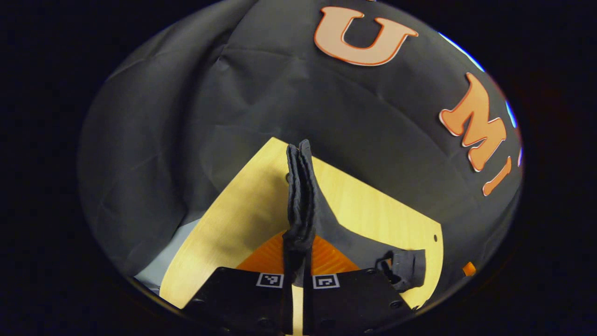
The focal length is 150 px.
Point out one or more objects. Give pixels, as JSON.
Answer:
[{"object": "jeans", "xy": [303, 186]}, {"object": "table", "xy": [242, 210]}]

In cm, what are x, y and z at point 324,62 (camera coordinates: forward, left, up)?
(31.3, -7.4, 35.6)

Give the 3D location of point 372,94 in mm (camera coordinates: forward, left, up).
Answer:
(332, -211, 251)

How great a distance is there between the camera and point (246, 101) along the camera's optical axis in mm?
467

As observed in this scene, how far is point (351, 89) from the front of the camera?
35.2 cm

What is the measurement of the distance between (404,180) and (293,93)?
544 mm

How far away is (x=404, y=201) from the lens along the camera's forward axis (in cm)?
53.9

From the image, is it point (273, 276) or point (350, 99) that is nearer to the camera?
point (273, 276)

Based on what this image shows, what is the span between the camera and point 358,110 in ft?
1.278

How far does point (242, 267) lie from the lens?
7.1cm

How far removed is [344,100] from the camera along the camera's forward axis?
0.385m

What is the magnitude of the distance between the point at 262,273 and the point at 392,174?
0.574m

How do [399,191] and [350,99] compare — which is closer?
[350,99]

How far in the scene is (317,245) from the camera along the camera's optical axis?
0.106 metres

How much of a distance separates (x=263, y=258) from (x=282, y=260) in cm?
1.3

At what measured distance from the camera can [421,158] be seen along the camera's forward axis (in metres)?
0.387

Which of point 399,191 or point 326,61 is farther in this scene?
point 399,191

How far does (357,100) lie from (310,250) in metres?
0.439
